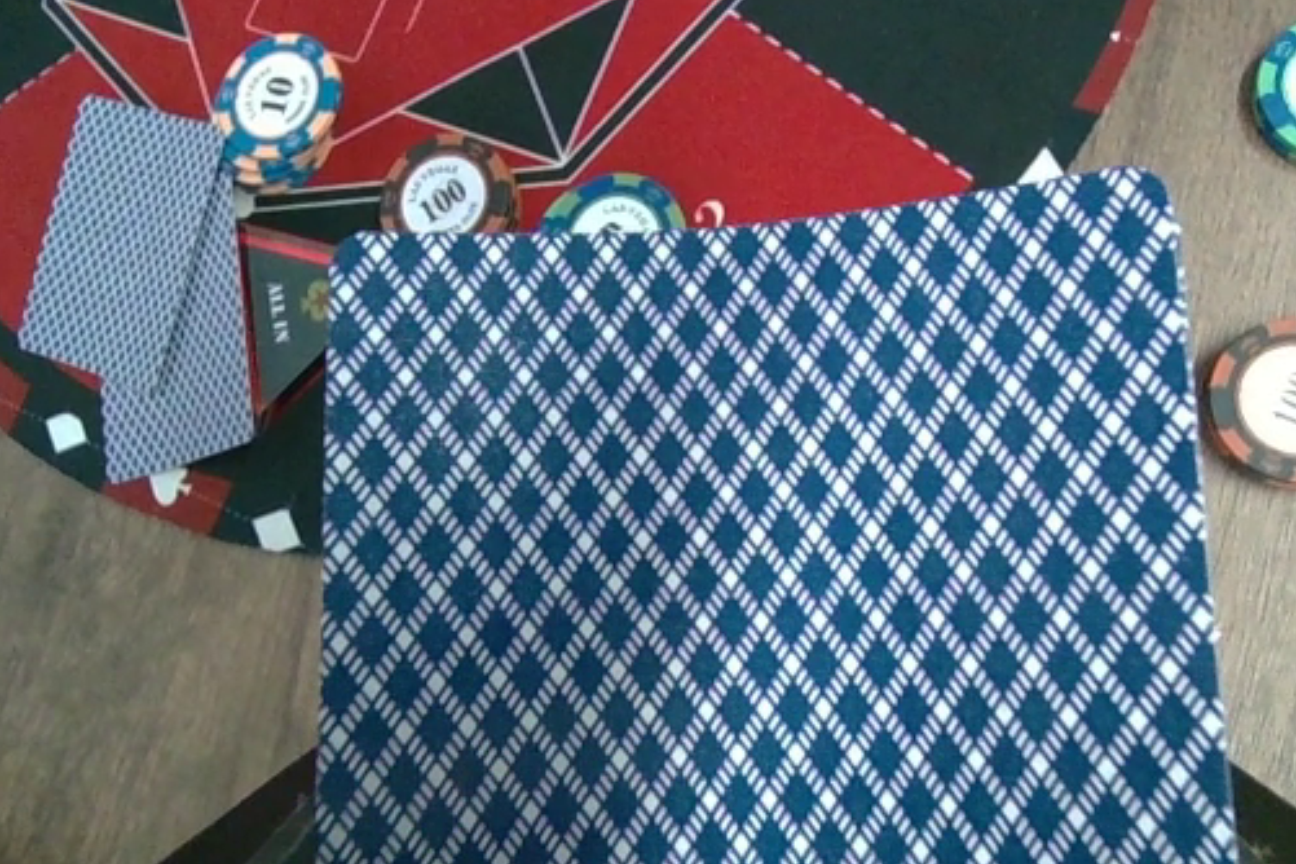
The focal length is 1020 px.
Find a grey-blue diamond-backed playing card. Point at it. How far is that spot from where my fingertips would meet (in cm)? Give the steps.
Where the fingertips would meet: at (754, 750), depth: about 9.5 cm
Grey-blue diamond-backed playing card: at (769, 616), depth: about 6.8 cm
Ahead = object depth - fingertip depth = 6.8 - 9.5 = -2.7 cm
Right of the fingertips: about 0.1 cm
Down from the fingertips: about -1.9 cm
Total distance = sqrt(ahead^2 + right^2 + down^2) = sqrt((-2.7)^2 + 0.1^2 + (-1.9)^2) = 3.3 cm
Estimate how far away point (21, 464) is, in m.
0.320
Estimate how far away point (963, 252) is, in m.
0.070
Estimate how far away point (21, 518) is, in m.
0.317
